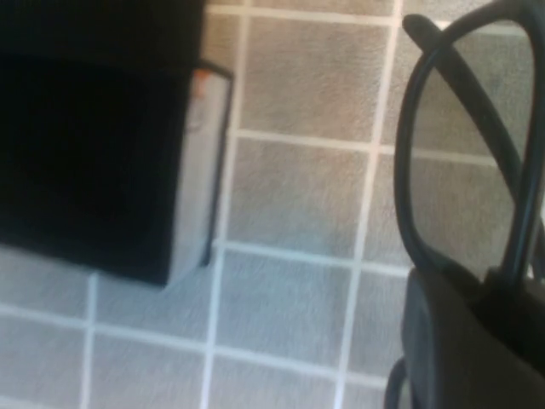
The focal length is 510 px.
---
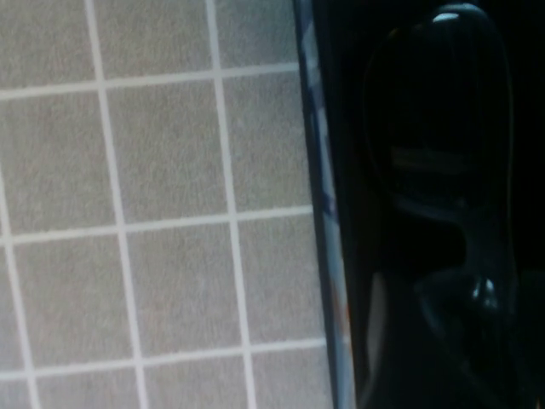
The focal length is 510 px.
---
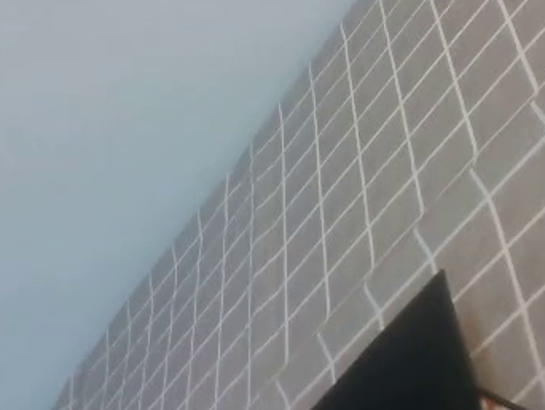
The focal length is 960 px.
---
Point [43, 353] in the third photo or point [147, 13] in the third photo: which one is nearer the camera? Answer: point [147, 13] in the third photo
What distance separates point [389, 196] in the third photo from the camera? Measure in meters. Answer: 0.589
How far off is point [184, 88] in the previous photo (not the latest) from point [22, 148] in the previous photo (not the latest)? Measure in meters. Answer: 0.060
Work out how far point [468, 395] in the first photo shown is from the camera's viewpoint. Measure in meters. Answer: 0.068
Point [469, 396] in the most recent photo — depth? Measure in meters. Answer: 0.374
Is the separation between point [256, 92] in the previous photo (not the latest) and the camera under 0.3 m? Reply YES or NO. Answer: YES
